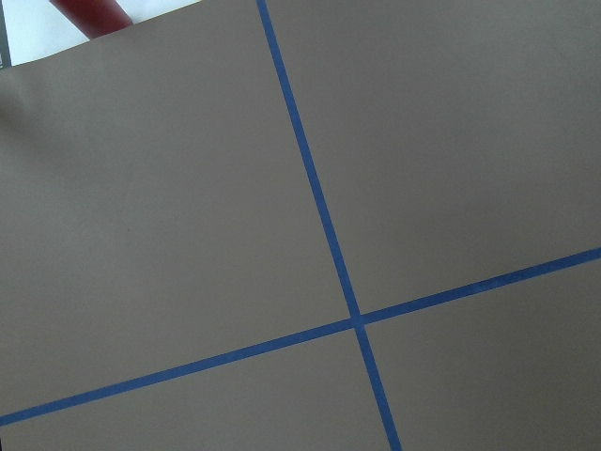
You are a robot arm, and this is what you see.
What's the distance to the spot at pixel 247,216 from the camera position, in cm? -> 43.0
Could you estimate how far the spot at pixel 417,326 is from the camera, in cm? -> 38.5
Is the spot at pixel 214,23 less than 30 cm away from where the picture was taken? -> no
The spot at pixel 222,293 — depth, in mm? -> 423
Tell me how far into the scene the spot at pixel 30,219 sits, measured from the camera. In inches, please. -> 18.7
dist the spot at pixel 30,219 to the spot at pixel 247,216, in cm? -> 24.7
